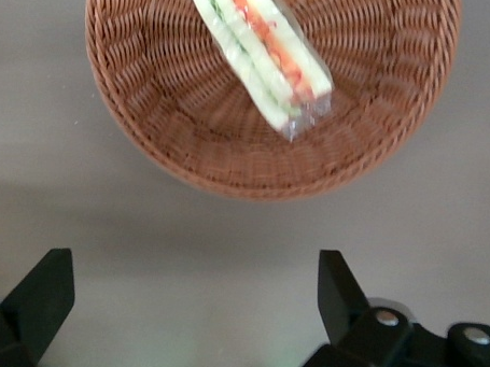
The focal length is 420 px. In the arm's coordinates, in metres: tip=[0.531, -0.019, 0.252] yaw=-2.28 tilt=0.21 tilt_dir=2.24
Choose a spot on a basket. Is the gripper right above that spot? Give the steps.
Basket: pixel (140, 127)
Spot straight below the gripper: (225, 85)
Gap right in the image ≈ -0.075 m
Gap up in the image ≈ -0.030 m
Image right, in the arm's axes = (cos(yaw), sin(yaw)) = (cos(-2.28), sin(-2.28)) = (-0.651, -0.759)
Image up, in the arm's axes = (-sin(yaw), cos(yaw)) = (0.759, -0.651)
Move = gap right · image right + gap up · image up = -0.075 · (-0.651, -0.759) + (-0.030) · (0.759, -0.651) = (0.026, 0.076) m
New position = tip + move = (0.531, -0.019) + (0.026, 0.076) = (0.557, 0.057) m
Length of the move = √(0.026² + 0.076²) = 0.080 m
Lined up (within 0.02 m)? 0.080 ≥ 0.02, so no
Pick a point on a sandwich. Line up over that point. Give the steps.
Sandwich: pixel (260, 36)
Spot straight below the gripper: (225, 85)
Gap right in the image ≈ 0.028 m
Gap up in the image ≈ 0.058 m
Image right, in the arm's axes = (cos(yaw), sin(yaw)) = (cos(-2.28), sin(-2.28)) = (-0.651, -0.759)
Image up, in the arm's axes = (-sin(yaw), cos(yaw)) = (0.759, -0.651)
Move = gap right · image right + gap up · image up = 0.028 · (-0.651, -0.759) + 0.058 · (0.759, -0.651) = (0.026, -0.059) m
New position = tip + move = (0.531, -0.019) + (0.026, -0.059) = (0.557, -0.078) m
Length of the move = √(0.026² + (-0.059)²) = 0.064 m
Lined up to begin with (within 0.02 m)? 0.064 ≥ 0.02, so no
